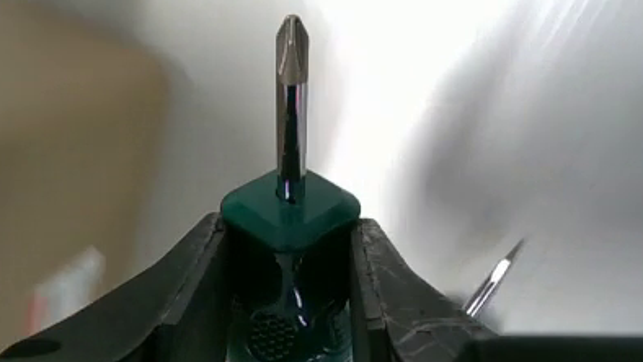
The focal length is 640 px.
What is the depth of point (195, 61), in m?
0.262
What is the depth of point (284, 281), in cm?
12.5
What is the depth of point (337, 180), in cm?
25.7
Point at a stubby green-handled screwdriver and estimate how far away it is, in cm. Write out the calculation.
Pixel: (289, 219)
Edges: (222, 215), (358, 215)
Apparent span = 358 - 222 = 136 px
Actual span ≈ 2.7 cm
Depth = focal length * actual span / apparent span = 640 * 2.7 / 136 = 12.7 cm
